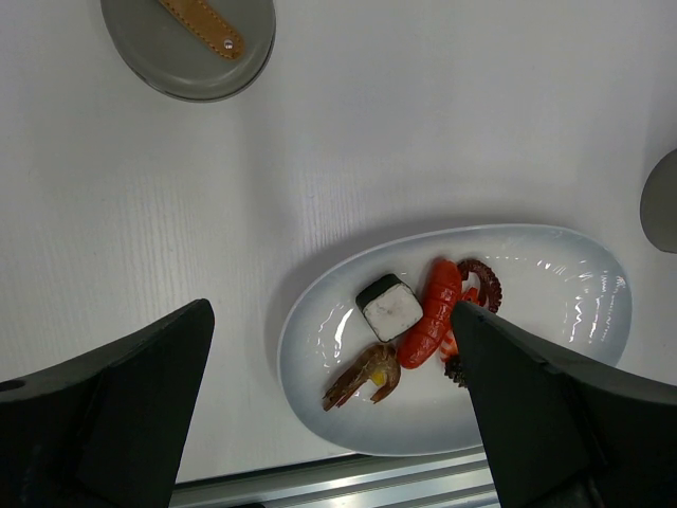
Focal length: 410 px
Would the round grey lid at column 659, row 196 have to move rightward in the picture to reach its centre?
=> No.
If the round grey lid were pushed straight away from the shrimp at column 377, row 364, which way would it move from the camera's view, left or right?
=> Right.
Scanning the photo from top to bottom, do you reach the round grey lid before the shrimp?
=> Yes.
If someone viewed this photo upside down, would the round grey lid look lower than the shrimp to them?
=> Yes.
